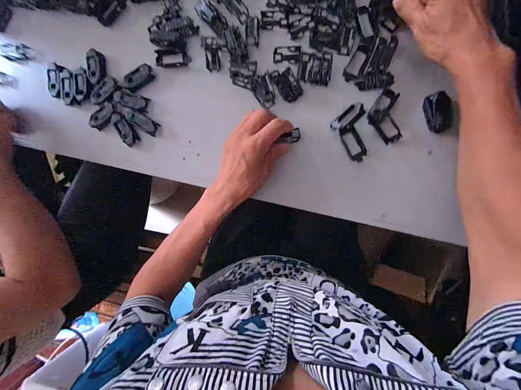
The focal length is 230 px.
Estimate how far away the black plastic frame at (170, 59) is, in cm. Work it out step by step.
Edge pixels: (155, 59), (190, 58)
Physical span ≈ 5.2 cm
Apparent span = √((190 − 155)² + (59 − 58)²) = 35 px
Depth = focal length × physical span / apparent span = 230 × 5.2 / 35 = 34.2 cm
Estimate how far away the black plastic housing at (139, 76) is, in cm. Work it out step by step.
Edge pixels: (124, 87), (152, 68)
Physical span ≈ 5.0 cm
Apparent span = √((152 − 124)² + (87 − 68)²) = 34 px
Depth = focal length × physical span / apparent span = 230 × 5.0 / 34 = 33.8 cm
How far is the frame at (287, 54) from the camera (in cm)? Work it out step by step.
Edge pixels: (272, 55), (301, 54)
Physical span ≈ 4.0 cm
Apparent span = √((301 − 272)² + (55 − 54)²) = 29 px
Depth = focal length × physical span / apparent span = 230 × 4.0 / 29 = 31.7 cm
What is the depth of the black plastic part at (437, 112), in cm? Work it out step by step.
Edge pixels: (437, 91), (437, 134)
Physical span ≈ 5.7 cm
Apparent span = 134 − 91 = 43 px
Depth = focal length × physical span / apparent span = 230 × 5.7 / 43 = 30.5 cm
